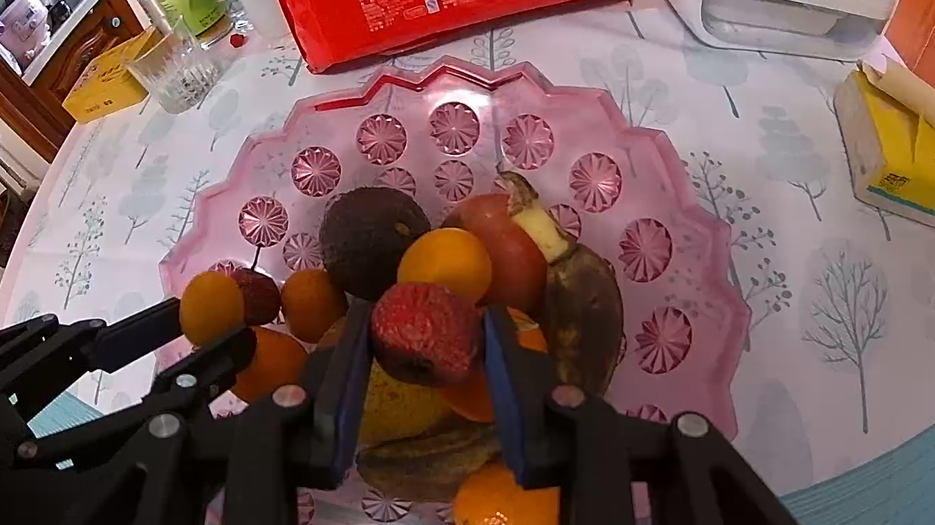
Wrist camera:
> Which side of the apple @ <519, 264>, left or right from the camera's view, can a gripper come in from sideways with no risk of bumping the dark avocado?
right
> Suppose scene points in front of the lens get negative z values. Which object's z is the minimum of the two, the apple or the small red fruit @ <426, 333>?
the apple
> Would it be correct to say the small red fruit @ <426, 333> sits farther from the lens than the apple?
no
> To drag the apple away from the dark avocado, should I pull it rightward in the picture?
yes
